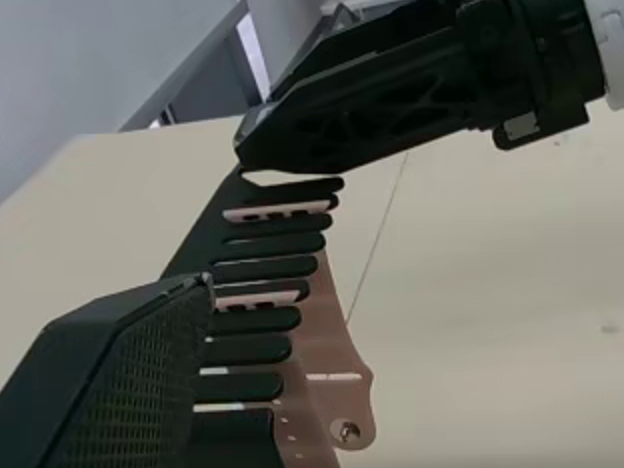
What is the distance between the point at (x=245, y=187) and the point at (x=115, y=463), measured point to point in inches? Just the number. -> 5.6
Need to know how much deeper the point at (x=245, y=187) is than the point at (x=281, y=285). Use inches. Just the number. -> 1.2
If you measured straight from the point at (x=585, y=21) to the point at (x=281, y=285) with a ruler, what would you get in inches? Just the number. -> 4.0
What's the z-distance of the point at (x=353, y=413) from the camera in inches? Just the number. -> 9.6
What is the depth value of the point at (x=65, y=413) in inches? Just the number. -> 2.7
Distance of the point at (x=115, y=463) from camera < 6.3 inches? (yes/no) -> yes
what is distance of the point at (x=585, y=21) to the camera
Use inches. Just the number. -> 7.6
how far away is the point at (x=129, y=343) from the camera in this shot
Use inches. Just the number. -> 3.1
